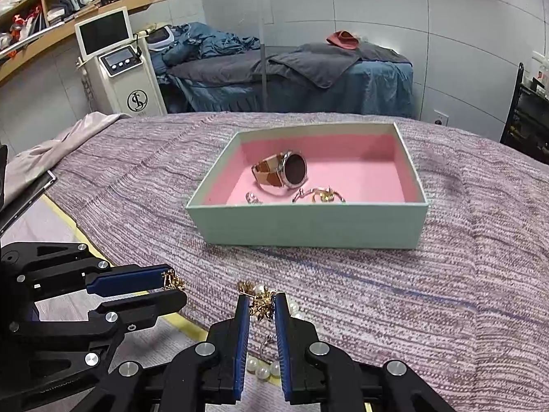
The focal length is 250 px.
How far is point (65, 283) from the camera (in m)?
0.123
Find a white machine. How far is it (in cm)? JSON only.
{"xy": [119, 79], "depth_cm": 103.9}
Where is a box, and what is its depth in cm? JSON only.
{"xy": [362, 160], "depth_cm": 28.1}
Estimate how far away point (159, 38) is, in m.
1.552
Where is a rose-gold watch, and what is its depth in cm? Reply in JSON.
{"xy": [283, 170], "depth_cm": 25.2}
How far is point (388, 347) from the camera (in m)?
0.137
